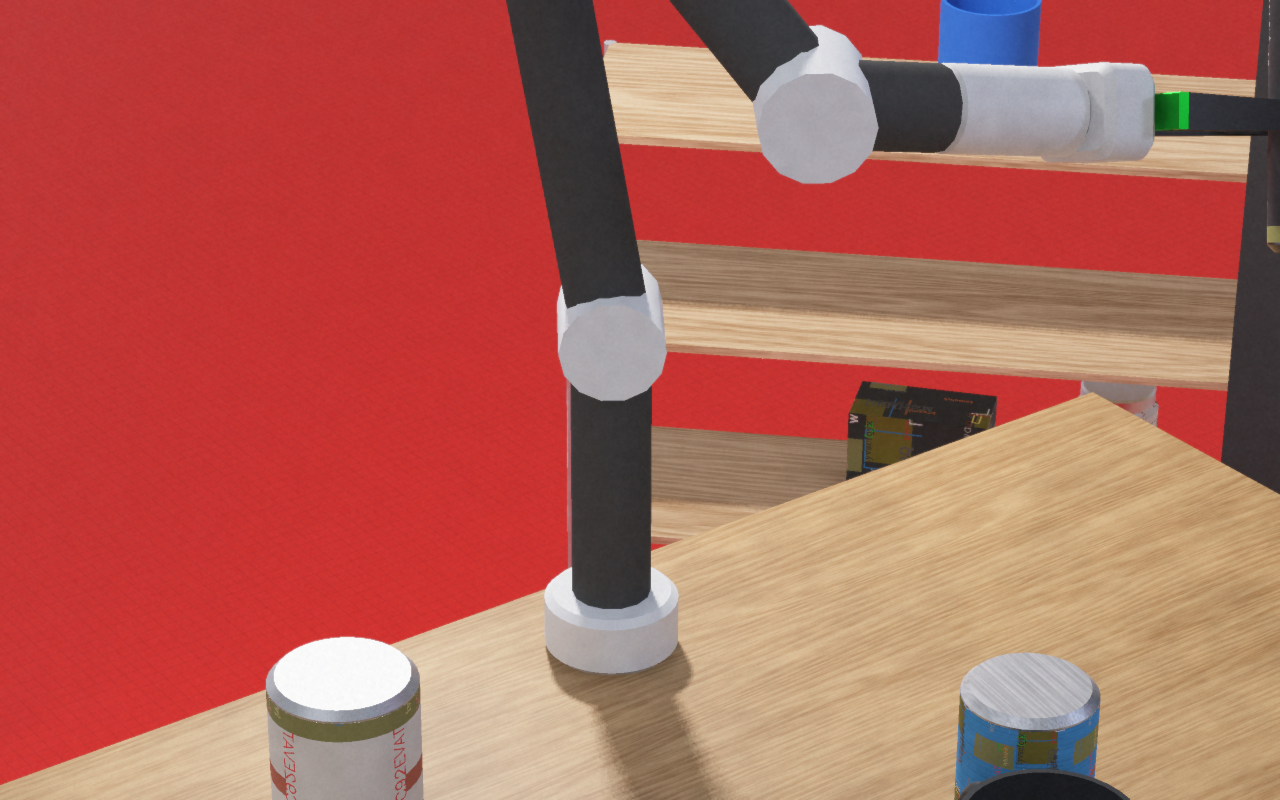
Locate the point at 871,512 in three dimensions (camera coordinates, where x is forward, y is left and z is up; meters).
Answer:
(2.015, -0.136, -0.066)

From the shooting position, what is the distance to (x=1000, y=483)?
204.7 centimetres

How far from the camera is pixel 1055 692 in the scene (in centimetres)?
161.2

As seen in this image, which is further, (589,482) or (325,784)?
(589,482)

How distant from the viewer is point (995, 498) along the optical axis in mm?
2030

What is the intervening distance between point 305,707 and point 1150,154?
1.402 meters

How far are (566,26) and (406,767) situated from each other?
372 mm

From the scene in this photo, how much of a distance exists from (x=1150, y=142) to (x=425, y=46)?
357.5cm

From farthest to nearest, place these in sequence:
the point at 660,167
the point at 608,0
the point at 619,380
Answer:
the point at 608,0
the point at 660,167
the point at 619,380

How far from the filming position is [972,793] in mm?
1555

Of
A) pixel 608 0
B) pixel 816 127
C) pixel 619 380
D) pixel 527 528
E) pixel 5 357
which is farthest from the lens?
pixel 608 0

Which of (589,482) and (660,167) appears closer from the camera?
(589,482)

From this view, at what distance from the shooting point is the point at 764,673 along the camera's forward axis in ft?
6.090

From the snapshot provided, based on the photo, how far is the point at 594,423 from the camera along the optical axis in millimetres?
1798

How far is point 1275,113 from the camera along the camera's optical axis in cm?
168.8

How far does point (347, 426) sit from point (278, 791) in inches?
95.77

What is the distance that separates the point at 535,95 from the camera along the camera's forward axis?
1715 millimetres

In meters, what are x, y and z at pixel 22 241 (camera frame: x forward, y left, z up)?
(4.540, 0.817, 0.210)

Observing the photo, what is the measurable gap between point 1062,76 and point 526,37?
26.5 centimetres

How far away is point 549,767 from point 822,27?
42.0 cm

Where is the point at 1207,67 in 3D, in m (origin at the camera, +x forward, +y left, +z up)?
(5.099, -0.844, 0.494)

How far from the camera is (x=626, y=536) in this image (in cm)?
182.9

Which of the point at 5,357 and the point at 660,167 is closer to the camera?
the point at 5,357
